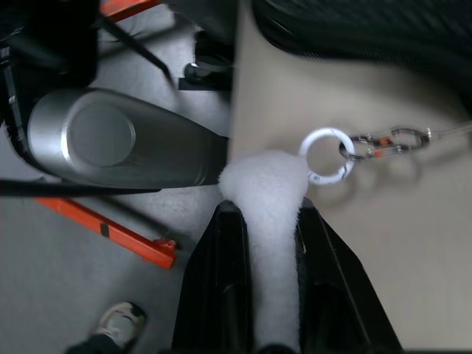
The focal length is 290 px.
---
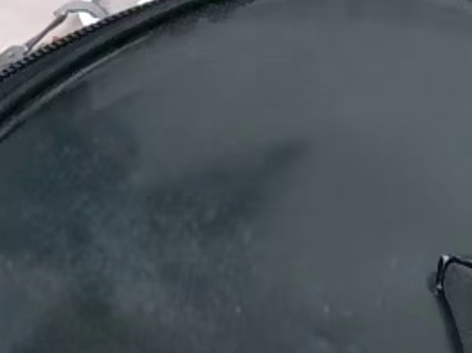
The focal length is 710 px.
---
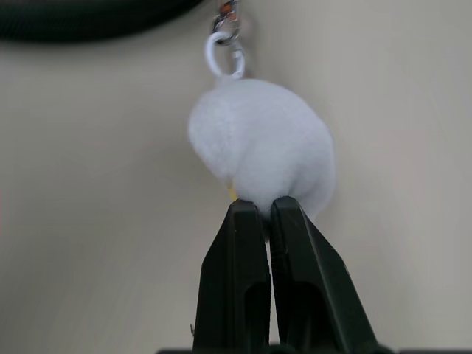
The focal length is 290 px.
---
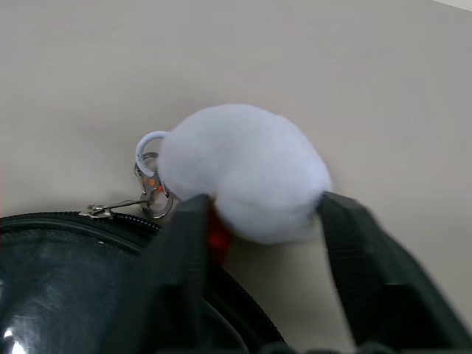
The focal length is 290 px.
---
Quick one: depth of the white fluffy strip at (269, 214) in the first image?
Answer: 0.075 m from the camera.
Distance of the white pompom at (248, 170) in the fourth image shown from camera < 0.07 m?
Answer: no
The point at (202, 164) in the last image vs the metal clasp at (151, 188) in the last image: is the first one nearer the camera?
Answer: yes
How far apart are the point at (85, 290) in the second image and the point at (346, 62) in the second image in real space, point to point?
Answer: It comes to 0.062 m.
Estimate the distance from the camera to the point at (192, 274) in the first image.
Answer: The point at (192, 274) in the first image sits about 0.066 m away.
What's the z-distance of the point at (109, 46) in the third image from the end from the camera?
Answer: That's 0.133 m.
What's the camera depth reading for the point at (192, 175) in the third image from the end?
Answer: 0.123 m.
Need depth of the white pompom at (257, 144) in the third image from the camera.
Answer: That's 0.091 m.
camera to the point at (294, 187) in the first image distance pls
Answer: 0.081 m, roughly.
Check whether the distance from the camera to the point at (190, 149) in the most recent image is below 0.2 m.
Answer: yes
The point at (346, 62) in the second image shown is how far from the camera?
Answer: It's roughly 0.133 m from the lens.
